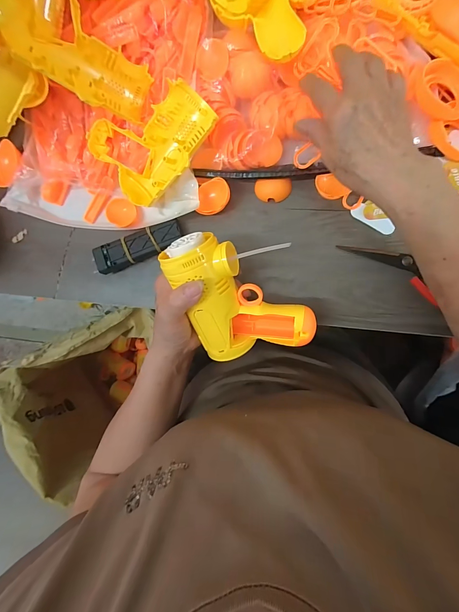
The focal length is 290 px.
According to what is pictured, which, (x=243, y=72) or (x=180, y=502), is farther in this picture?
(x=243, y=72)

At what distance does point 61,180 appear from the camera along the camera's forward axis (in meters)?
0.360

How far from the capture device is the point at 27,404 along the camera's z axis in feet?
2.083

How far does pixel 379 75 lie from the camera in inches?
8.84

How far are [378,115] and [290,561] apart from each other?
12.03 inches

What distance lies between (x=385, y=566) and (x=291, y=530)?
4.8cm

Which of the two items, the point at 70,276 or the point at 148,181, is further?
the point at 70,276

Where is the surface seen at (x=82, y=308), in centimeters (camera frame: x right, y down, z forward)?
(-56.9, 0.5, 113.5)

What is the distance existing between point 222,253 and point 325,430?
6.51 inches

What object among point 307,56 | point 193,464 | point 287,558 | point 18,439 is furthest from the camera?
point 18,439

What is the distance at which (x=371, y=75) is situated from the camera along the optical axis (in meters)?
0.225

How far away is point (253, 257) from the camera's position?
1.095 ft

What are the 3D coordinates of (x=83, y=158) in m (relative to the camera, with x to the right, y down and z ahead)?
(-0.181, -0.186, 0.353)

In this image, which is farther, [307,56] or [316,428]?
[307,56]

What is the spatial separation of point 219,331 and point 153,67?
304 mm

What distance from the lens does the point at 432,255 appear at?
22.7 centimetres

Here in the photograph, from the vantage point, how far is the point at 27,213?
1.206ft

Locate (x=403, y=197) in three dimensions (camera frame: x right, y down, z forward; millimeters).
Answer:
(138, -86, 218)

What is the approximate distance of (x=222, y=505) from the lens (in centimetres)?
19.4

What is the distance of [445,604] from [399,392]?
19.49 inches

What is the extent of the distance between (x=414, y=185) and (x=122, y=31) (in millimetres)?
333

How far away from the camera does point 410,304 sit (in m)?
0.305

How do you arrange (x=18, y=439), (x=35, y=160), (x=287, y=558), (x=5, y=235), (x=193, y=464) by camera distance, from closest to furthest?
1. (x=287, y=558)
2. (x=193, y=464)
3. (x=35, y=160)
4. (x=5, y=235)
5. (x=18, y=439)
